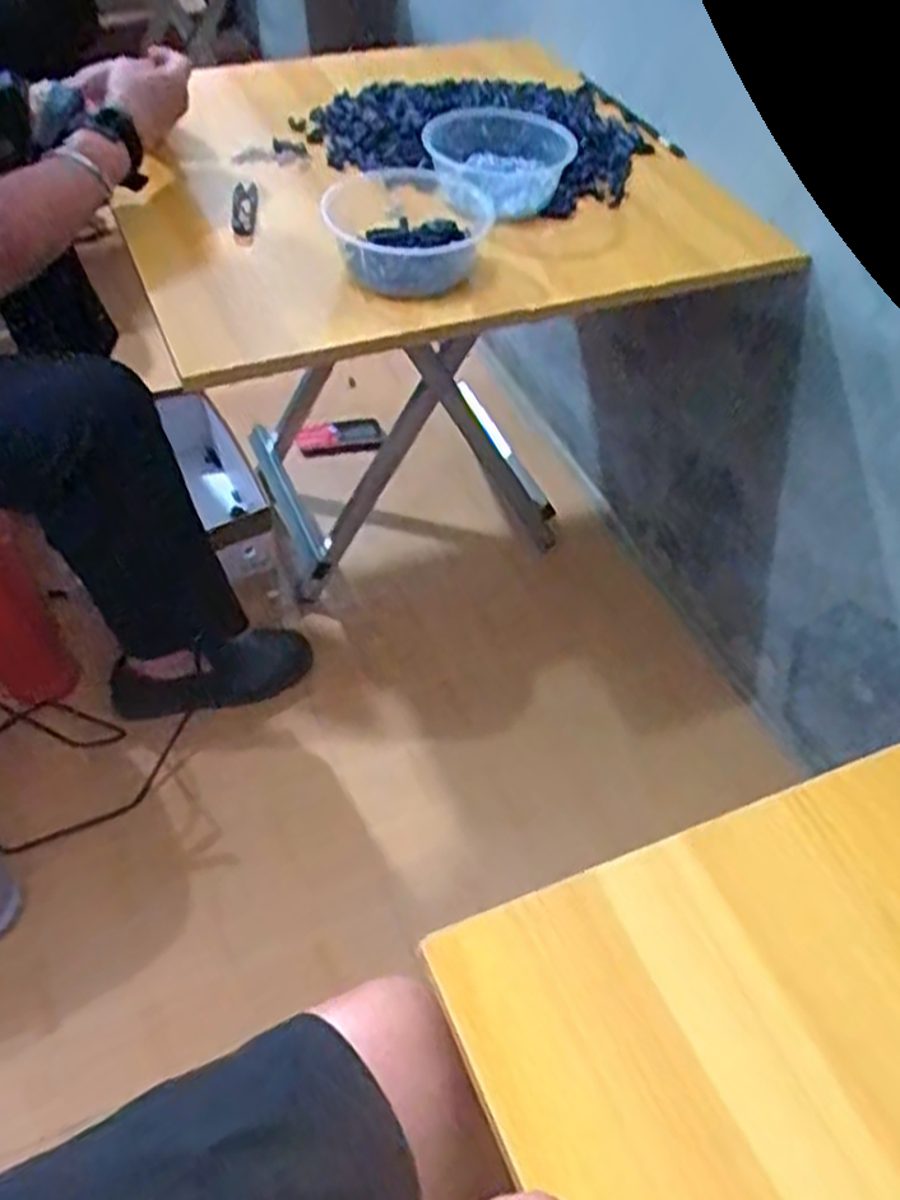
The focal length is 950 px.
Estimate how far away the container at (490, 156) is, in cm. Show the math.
Endpoints: (423, 146), (578, 147)
Physical size ≈ 15.1 cm
Size in pixels = √((578 - 423)² + (147 - 146)²) = 155 px
Distance from the camera = focal length · physical size / size in pixels = 950 · 15.1 / 155 = 92.5 cm
